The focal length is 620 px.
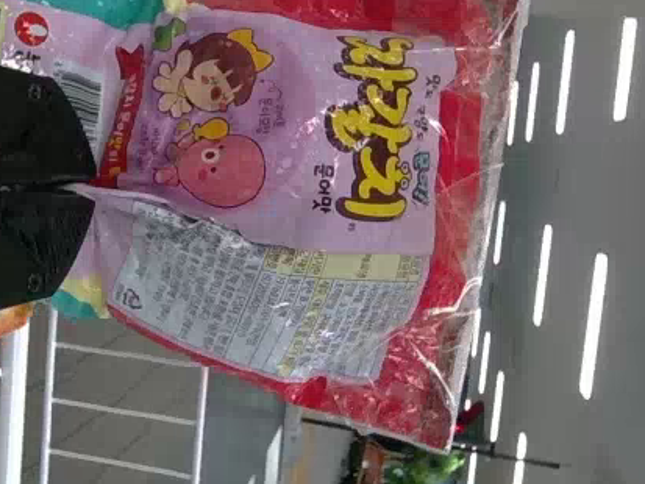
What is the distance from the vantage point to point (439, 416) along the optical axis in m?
0.229

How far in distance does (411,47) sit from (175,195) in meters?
0.091

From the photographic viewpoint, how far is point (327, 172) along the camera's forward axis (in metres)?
0.182

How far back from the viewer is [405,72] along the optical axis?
0.196 m

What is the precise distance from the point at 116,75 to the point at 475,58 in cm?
11.8

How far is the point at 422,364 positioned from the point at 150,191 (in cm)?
11.3

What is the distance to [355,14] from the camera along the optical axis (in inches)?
8.26

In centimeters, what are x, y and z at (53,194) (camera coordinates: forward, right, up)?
(16.2, -7.2, 1.3)

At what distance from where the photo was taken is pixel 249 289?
190 mm

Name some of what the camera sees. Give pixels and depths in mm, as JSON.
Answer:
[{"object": "bag", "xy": [302, 130], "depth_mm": 180}]

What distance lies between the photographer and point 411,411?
23.0cm

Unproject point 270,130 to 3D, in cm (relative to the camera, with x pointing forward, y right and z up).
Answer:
(18.1, -1.5, 3.3)

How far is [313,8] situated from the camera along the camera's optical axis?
20.9 centimetres

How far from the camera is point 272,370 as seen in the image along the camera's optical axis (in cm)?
21.2

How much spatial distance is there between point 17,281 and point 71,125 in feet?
0.154
